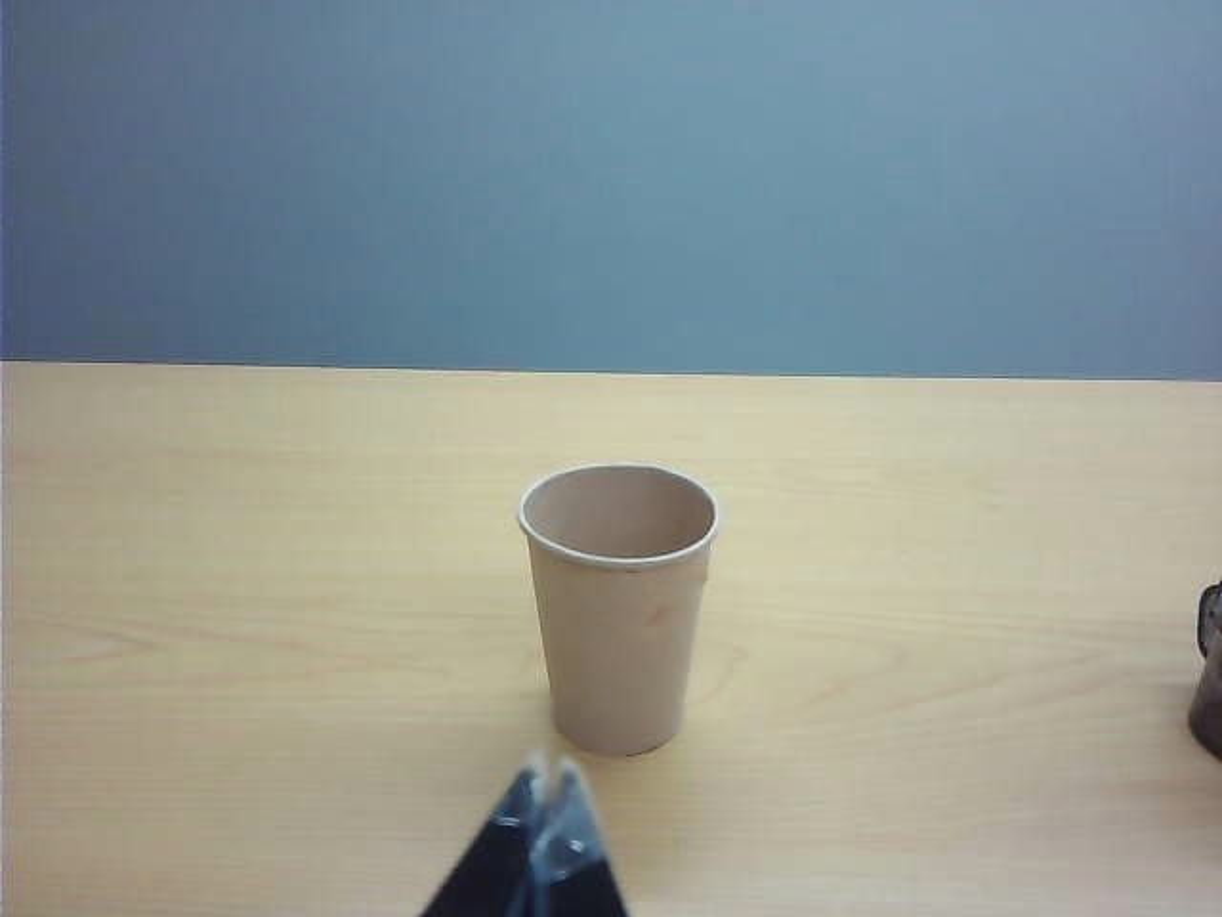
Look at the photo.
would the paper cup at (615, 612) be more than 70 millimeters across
no
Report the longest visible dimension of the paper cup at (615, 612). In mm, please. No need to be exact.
about 111 millimeters
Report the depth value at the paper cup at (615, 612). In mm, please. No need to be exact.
about 289 millimeters
